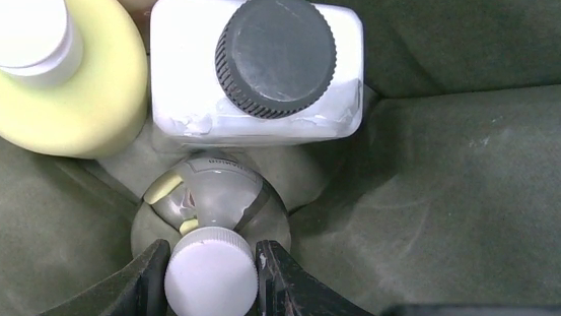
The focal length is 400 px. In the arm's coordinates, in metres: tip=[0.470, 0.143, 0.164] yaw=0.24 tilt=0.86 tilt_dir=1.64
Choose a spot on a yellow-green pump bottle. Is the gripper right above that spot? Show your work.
Yellow-green pump bottle: at (44, 66)
Going straight down, the gripper lands at: (215, 246)
Gap right in the picture ≈ -0.057 m
Gap up in the picture ≈ 0.059 m
Picture right, in the arm's axes = (cos(yaw), sin(yaw)) = (cos(0.24), sin(0.24)) = (0.971, 0.238)
Picture up, in the arm's axes = (-sin(yaw), cos(yaw)) = (-0.238, 0.971)
Move = gap right × picture right + gap up × picture up = -0.057 × (0.971, 0.238) + 0.059 × (-0.238, 0.971) = (-0.069, 0.044) m
Goal = tip + move = (0.470, 0.143) + (-0.069, 0.044) = (0.401, 0.187) m
Distance to move = √((-0.069)² + 0.044²) = 0.082 m
Lined up (within 0.02 m)? 0.082 ≥ 0.02, so no
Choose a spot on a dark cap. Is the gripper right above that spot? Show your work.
Dark cap: at (256, 71)
Going straight down, the gripper lands at: (215, 246)
Gap right in the picture ≈ 0.007 m
Gap up in the picture ≈ 0.056 m
Picture right, in the arm's axes = (cos(yaw), sin(yaw)) = (cos(0.24), sin(0.24)) = (0.971, 0.238)
Picture up, in the arm's axes = (-sin(yaw), cos(yaw)) = (-0.238, 0.971)
Move = gap right × picture right + gap up × picture up = 0.007 × (0.971, 0.238) + 0.056 × (-0.238, 0.971) = (-0.007, 0.056) m
Goal = tip + move = (0.470, 0.143) + (-0.007, 0.056) = (0.463, 0.199) m
Distance to move = √((-0.007)² + 0.056²) = 0.056 m
Lined up (within 0.02 m)? 0.056 ≥ 0.02, so no
